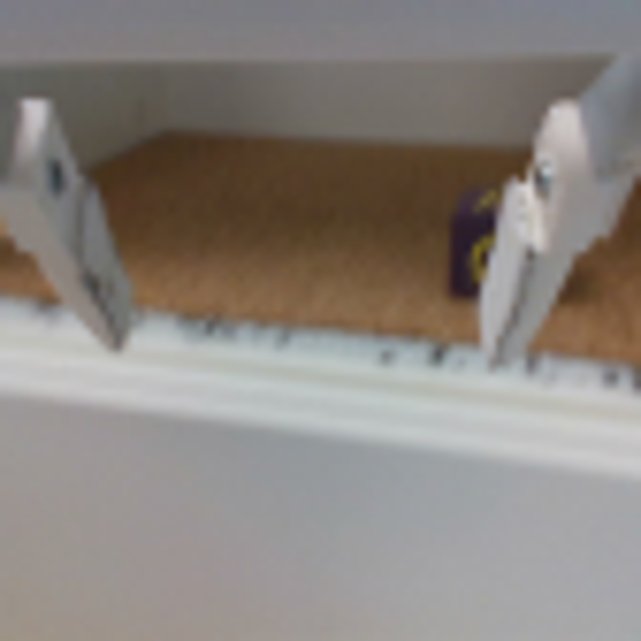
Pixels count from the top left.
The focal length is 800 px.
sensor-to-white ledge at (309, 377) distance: 261 mm
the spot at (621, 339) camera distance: 262 mm
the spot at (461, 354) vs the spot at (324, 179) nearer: the spot at (461, 354)
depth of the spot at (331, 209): 392 mm
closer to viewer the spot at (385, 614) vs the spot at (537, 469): the spot at (537, 469)
